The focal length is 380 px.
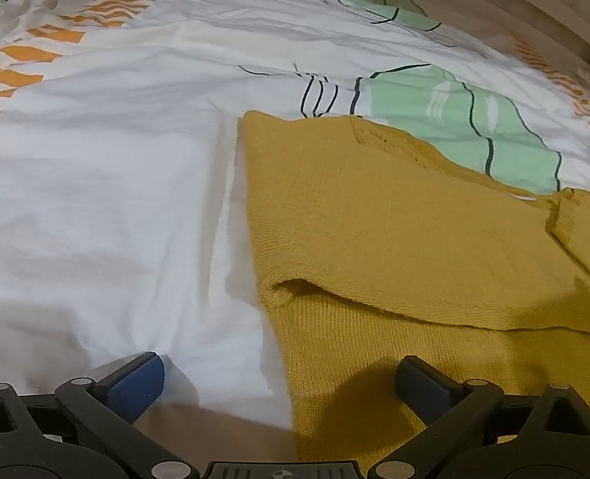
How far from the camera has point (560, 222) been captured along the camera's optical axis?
9.73 inches

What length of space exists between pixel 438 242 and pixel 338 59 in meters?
0.248

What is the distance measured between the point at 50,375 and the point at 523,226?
0.928 feet

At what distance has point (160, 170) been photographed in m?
0.188

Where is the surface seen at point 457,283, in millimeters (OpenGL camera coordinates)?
(82, -21, -177)

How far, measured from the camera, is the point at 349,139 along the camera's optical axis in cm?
25.3

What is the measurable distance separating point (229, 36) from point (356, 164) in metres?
0.214

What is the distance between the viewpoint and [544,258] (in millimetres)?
213

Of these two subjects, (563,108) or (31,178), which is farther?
(563,108)

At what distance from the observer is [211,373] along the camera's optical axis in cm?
12.7

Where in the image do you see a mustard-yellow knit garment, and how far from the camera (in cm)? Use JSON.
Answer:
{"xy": [413, 248], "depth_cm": 18.6}

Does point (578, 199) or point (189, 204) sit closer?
point (189, 204)

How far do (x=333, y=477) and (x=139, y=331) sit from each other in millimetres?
98

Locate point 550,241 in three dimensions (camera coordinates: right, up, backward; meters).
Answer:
(0.185, 0.003, -0.230)

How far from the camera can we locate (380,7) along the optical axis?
621 millimetres

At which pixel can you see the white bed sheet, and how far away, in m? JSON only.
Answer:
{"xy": [83, 188], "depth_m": 0.171}

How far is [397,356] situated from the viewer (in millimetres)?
145

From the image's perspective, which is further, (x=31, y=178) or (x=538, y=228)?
(x=538, y=228)

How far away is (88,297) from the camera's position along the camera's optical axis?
13.4 cm
